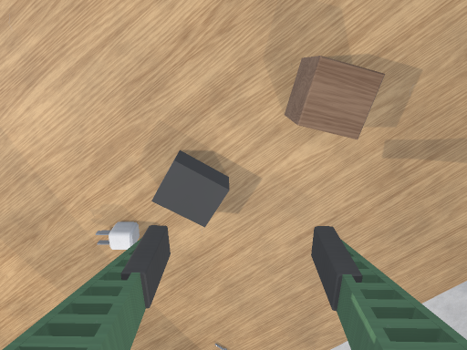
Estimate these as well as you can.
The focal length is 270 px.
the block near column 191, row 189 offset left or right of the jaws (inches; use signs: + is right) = -1.9
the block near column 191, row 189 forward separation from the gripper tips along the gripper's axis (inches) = 5.4
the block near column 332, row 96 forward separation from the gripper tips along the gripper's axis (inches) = 4.8
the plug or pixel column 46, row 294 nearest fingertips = plug
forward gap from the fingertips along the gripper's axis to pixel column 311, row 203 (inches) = 7.2
